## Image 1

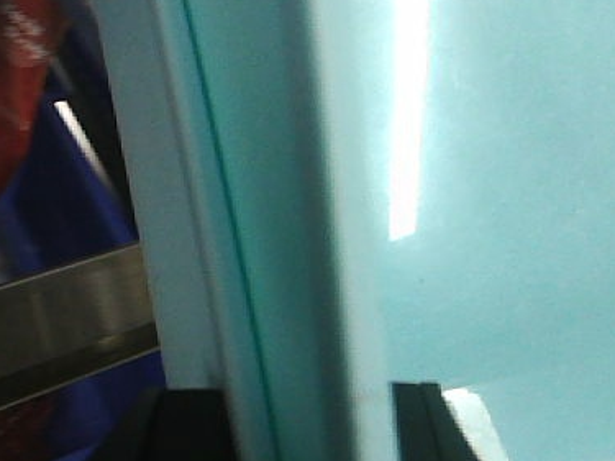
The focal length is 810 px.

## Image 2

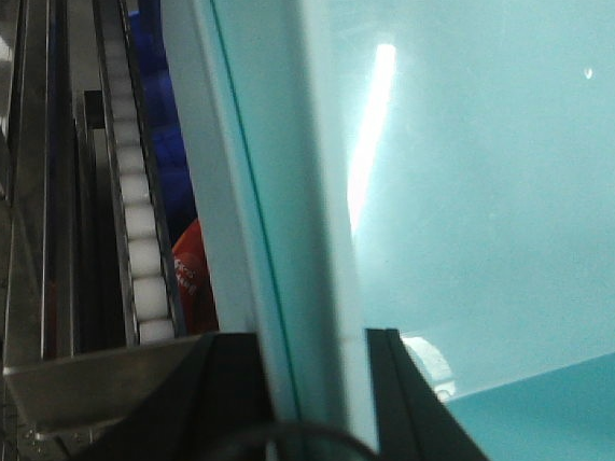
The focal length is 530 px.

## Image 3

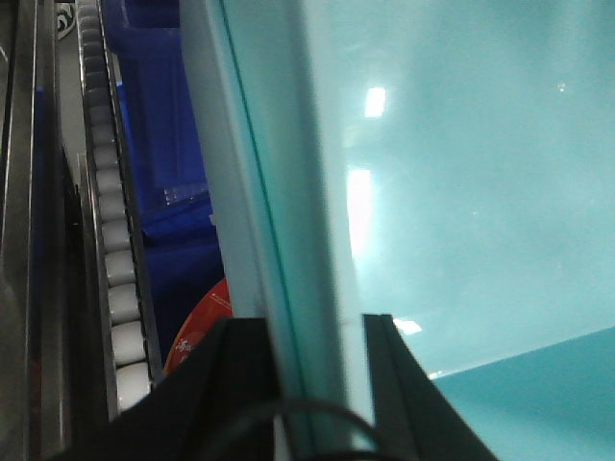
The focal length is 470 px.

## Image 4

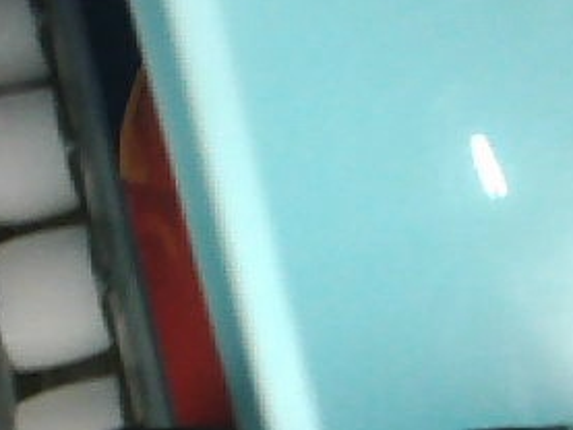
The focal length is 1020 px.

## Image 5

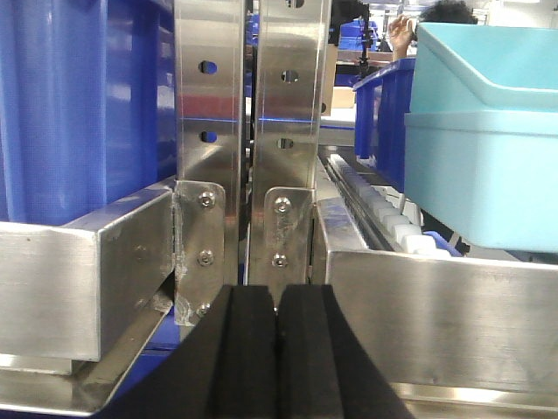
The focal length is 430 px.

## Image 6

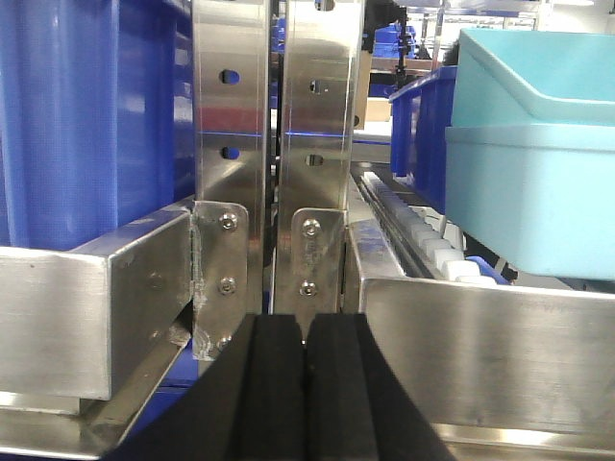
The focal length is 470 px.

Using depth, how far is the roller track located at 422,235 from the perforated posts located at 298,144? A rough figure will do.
19 cm.

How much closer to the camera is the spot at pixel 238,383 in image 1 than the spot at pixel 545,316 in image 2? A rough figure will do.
14 cm.

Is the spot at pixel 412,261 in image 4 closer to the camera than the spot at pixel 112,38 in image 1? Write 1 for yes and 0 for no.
0

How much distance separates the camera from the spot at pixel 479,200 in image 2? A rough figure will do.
21 cm.

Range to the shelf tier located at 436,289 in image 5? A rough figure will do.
23 cm.

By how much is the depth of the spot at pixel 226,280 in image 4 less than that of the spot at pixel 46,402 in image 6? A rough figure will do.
14 cm.

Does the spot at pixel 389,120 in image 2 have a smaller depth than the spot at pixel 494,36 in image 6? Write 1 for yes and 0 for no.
1

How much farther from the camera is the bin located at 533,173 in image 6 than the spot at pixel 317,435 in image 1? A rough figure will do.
25 cm.

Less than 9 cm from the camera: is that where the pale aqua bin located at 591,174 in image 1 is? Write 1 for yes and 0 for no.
0

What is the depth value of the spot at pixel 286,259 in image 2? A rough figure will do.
8 cm.

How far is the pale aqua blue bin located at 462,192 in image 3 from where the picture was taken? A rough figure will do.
21 cm.

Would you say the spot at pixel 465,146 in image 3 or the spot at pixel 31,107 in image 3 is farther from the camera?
The spot at pixel 31,107 in image 3.

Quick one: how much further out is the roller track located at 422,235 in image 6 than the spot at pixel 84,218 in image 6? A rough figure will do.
19 cm.

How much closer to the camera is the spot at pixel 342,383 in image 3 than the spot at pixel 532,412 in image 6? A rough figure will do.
15 cm.

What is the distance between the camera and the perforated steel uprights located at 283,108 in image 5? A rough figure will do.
31 cm.

